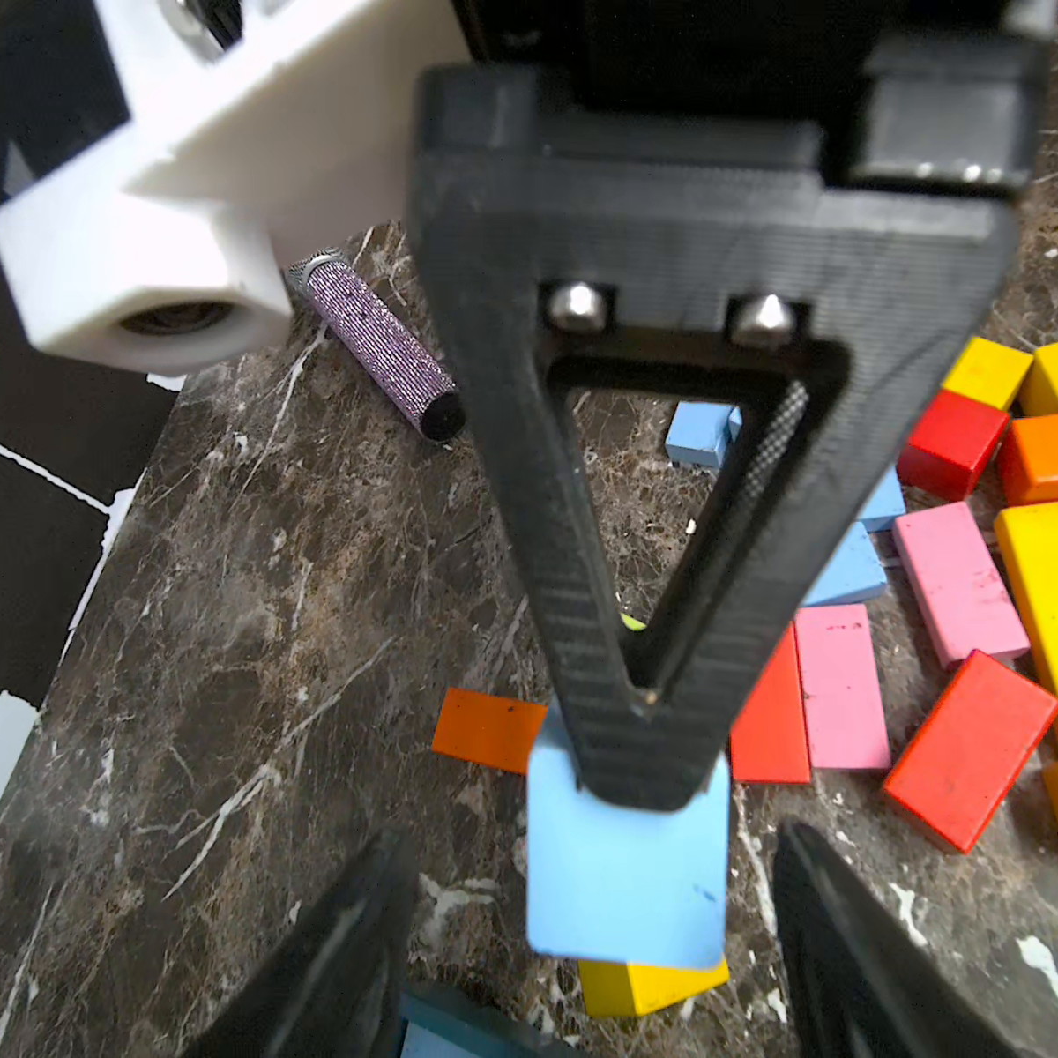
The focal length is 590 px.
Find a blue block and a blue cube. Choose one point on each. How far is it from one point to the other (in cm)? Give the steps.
Blue block: at (625, 868), depth ≈ 8.7 cm
Blue cube: at (696, 443), depth ≈ 30.8 cm
Gap across the image ≈ 9.8 cm
Depth gap = 30.8 - 8.7 = 22.1 cm
Total distance = sqrt(gap across the image^2 + depth gap^2) = sqrt(9.8^2 + 22.1^2) = 24.2 cm
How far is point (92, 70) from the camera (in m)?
0.083
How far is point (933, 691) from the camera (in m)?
0.239
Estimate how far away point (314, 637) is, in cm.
35.6
